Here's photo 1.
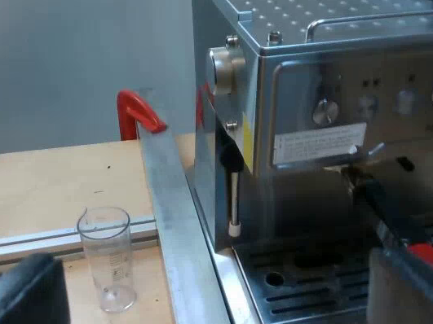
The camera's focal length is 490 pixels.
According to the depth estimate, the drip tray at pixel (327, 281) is 50 cm from the camera.
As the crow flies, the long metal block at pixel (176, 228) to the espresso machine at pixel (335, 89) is 30 cm.
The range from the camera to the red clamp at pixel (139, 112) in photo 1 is 84 cm.
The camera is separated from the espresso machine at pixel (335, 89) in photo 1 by 34 cm.
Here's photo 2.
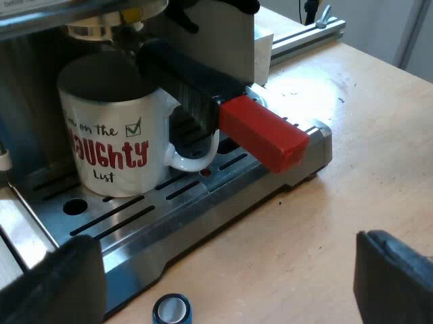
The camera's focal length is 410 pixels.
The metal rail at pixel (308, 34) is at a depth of 69 cm.
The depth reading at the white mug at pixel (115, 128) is 30 cm.
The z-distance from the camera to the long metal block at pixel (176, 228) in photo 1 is 58 cm.
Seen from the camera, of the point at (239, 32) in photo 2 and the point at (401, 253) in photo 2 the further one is the point at (239, 32) in photo 2.
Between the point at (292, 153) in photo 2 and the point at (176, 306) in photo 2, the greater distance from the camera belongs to the point at (176, 306) in photo 2.
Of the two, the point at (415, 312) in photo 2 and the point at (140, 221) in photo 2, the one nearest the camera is the point at (415, 312) in photo 2.
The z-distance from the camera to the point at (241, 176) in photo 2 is 38 cm.
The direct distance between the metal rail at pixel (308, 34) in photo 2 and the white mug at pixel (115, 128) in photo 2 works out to 49 cm.
